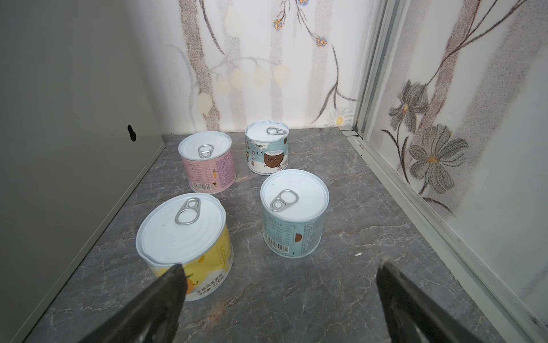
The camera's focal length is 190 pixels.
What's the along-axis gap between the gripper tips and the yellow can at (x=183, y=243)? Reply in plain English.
I'd say 5.9 centimetres.
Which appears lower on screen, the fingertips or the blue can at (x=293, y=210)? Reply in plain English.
In the photo, the fingertips appear lower than the blue can at (x=293, y=210).
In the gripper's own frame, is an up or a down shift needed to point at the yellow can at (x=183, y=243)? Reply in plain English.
Move the gripper down.
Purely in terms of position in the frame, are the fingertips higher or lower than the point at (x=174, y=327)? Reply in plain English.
In the frame, the fingertips appear higher than the point at (x=174, y=327).
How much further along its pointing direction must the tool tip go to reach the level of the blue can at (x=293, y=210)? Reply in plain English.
9.3 centimetres.
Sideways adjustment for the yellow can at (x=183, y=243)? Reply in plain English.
Best guess: 8.3 centimetres to the left.
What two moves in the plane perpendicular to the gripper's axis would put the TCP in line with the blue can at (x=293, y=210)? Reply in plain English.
You'd move 1.4 centimetres to the right and 3.9 centimetres down.
